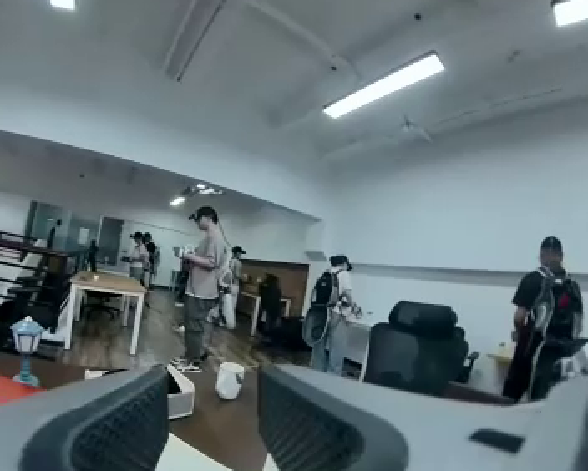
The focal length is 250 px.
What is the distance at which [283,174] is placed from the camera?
3641mm

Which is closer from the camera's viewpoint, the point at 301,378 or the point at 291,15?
the point at 301,378

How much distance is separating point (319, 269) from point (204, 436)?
3645 millimetres

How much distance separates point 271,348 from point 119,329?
7.184 ft

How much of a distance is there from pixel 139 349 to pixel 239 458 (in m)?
2.551

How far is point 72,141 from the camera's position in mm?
1822

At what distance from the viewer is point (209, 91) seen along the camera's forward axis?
293.4 centimetres

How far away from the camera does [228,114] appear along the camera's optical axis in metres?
3.117

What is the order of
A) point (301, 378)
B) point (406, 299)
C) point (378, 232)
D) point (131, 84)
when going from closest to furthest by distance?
point (301, 378) < point (131, 84) < point (406, 299) < point (378, 232)

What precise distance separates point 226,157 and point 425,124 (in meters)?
2.454

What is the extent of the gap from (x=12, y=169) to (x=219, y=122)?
12.442 ft

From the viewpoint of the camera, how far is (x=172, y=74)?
2565mm

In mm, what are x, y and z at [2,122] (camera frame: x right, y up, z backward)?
(-2780, 1226, -1284)

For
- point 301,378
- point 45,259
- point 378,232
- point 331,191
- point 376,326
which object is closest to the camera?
point 301,378

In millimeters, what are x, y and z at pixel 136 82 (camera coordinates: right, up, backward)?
(-1714, 1854, -2275)

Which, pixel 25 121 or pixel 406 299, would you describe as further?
pixel 406 299

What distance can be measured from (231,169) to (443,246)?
8.734 ft

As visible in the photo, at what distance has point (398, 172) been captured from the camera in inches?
134.24

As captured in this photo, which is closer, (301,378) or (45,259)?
(301,378)

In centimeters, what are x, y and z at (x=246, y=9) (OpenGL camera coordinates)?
(-28.1, 210.2, -187.1)

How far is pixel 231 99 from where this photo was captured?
3.152 m

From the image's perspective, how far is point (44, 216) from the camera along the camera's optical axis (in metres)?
2.890

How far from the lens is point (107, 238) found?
3654mm
